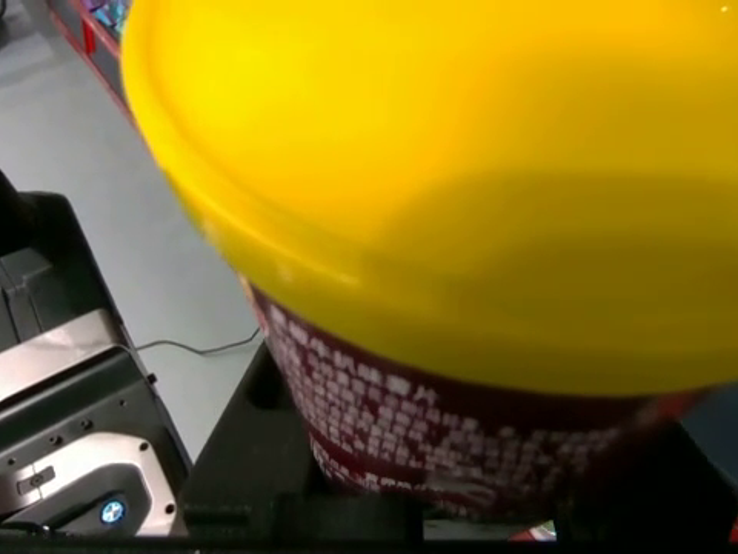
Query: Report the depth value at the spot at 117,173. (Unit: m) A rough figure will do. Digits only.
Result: 1.80
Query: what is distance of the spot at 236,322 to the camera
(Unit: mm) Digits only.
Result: 1414
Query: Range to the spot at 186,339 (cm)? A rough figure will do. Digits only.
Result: 141
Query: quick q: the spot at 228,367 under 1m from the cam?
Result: No.
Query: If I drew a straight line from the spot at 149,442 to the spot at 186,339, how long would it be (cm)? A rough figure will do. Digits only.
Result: 103
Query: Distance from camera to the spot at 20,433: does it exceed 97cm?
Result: No.
